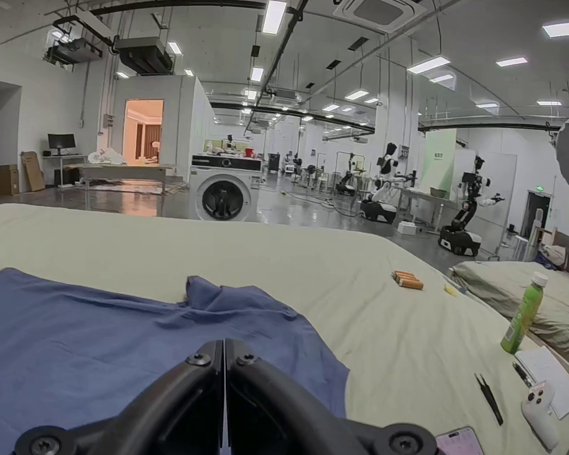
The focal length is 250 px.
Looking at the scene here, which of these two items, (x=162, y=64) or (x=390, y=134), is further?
(x=390, y=134)

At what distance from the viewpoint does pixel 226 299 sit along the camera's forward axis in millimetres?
414

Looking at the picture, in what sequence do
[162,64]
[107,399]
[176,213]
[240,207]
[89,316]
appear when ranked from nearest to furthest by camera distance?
1. [107,399]
2. [89,316]
3. [240,207]
4. [176,213]
5. [162,64]

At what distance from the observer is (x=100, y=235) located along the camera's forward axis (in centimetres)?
66.7

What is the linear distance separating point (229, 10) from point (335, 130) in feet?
16.448

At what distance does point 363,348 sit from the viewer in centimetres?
39.4

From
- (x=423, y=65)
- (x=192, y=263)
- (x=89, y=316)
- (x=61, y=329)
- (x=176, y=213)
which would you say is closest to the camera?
(x=61, y=329)

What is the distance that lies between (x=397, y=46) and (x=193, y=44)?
6.626m

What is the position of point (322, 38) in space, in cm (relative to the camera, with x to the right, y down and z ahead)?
(153.1, -602.7, 677.1)

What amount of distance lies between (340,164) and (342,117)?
68.61 inches

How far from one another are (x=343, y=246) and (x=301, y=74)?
358.68 inches

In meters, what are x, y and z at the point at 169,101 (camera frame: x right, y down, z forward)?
(-3.004, -3.513, 5.909)

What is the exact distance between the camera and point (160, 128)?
608.5 centimetres

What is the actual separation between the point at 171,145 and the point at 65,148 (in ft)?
9.468

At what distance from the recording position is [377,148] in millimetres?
7061

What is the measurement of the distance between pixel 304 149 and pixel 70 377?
8.383 m

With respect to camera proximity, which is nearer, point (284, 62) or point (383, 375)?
point (383, 375)

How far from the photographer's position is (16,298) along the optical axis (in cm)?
27.3

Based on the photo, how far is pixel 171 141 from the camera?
6.229 meters

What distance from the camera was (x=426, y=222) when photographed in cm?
551.5

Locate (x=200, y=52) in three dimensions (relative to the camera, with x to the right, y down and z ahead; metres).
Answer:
(-2.634, -6.225, 7.212)

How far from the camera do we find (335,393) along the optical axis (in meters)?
0.277

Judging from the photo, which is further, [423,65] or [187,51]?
[187,51]
